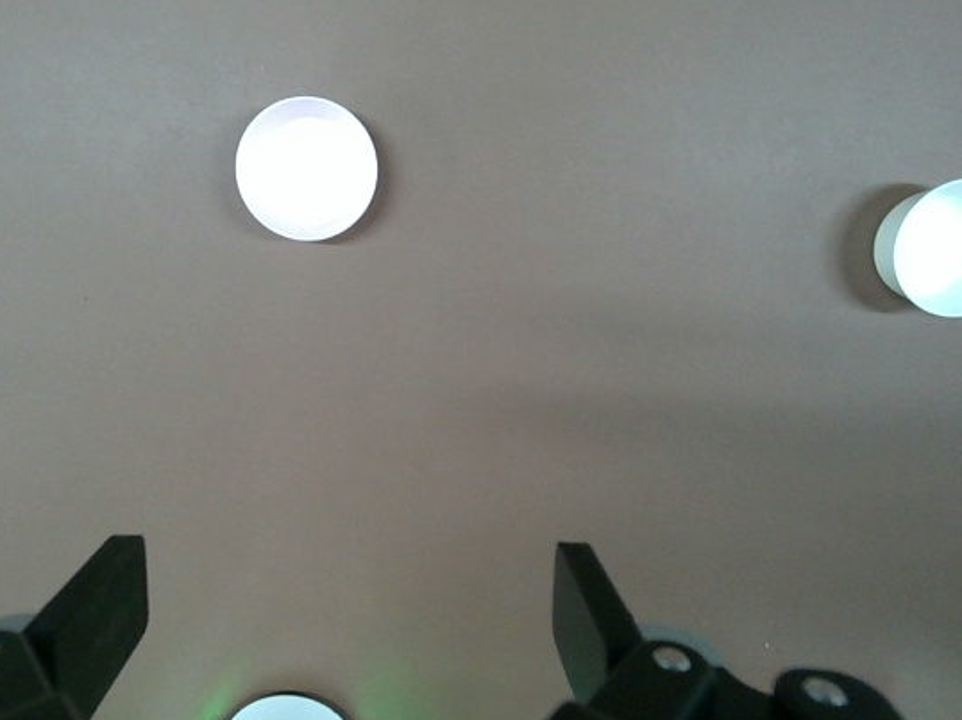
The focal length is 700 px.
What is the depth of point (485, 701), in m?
0.711
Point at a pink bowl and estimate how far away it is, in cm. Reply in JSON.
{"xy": [304, 168], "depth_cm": 61.3}
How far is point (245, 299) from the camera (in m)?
0.647
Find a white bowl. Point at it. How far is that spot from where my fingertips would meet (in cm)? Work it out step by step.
Where the fingertips would meet: pixel (351, 582), depth ≈ 16.4 cm
White bowl: pixel (930, 245), depth ≈ 62.0 cm
Forward = object depth − fingertip depth = 62.0 − 16.4 = 45.6 cm
Right of the fingertips ≈ 49.4 cm
Down from the fingertips ≈ -13.0 cm
Total distance = √(forward² + right² + down²) = √(45.6² + 49.4² + (-13.0)²) = 68.5 cm
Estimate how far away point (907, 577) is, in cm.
68.7
